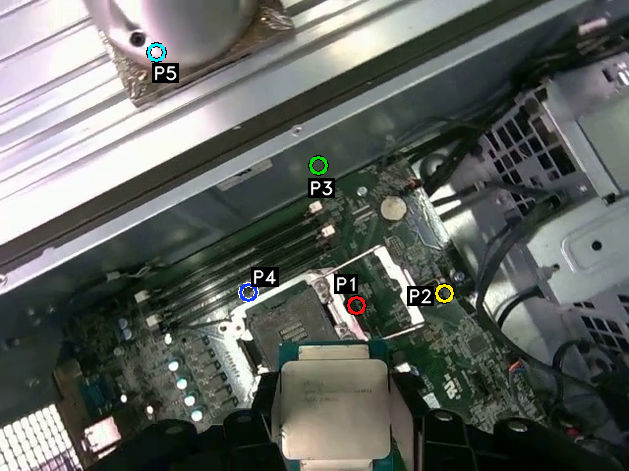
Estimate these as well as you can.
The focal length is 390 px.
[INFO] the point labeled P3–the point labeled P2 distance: 14 cm
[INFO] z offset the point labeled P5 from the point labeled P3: 7 cm
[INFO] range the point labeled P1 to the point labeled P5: 26 cm
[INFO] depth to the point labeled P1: 30 cm
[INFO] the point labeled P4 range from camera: 30 cm
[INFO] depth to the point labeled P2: 30 cm
